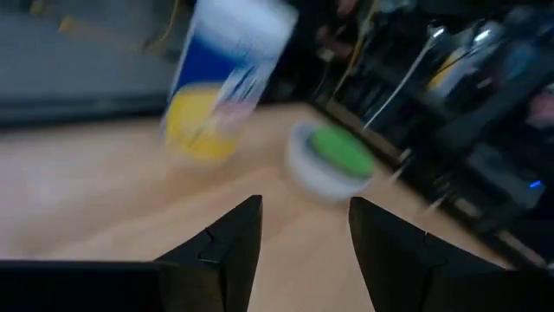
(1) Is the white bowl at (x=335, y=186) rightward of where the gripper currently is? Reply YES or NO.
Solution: YES
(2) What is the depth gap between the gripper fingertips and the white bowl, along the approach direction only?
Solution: 277mm
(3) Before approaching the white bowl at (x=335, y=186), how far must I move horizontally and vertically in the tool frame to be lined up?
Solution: right by 71mm / down by 124mm
